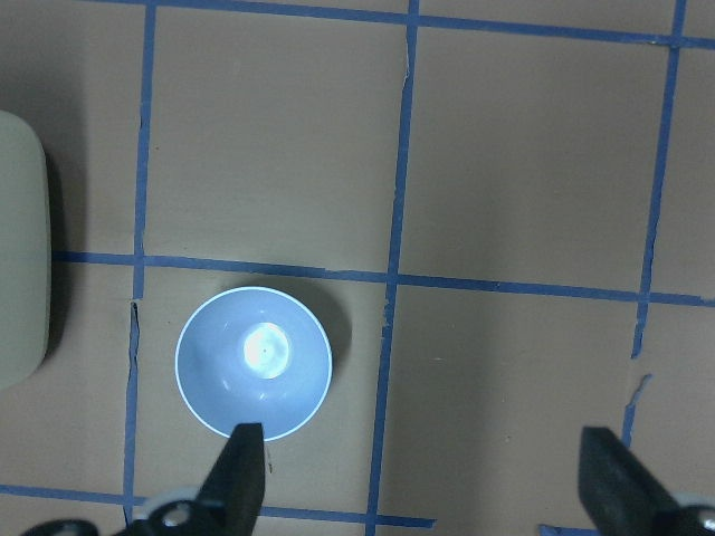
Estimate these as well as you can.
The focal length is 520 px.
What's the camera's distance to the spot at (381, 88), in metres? 0.486
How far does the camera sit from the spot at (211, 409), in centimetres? 46.9
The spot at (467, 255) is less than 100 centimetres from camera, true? Yes
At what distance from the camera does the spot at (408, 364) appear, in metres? 0.506
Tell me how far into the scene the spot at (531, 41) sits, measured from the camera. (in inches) 18.9
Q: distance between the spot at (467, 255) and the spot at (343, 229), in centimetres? 12.1
